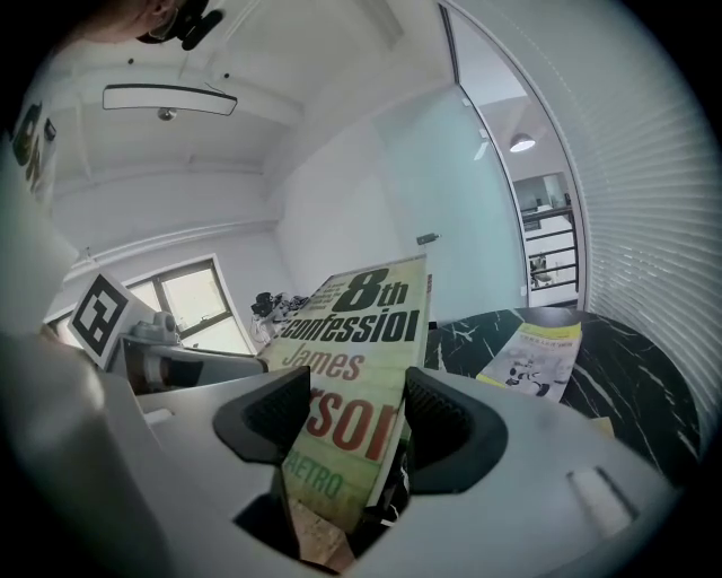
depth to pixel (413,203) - 1.45 m
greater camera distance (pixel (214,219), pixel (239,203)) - Pixel (239,203)
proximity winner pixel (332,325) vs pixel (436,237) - Pixel (332,325)
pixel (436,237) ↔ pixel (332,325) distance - 1.51 m
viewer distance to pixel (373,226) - 1.74 m
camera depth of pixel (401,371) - 0.10 m
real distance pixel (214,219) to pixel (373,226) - 1.97 m
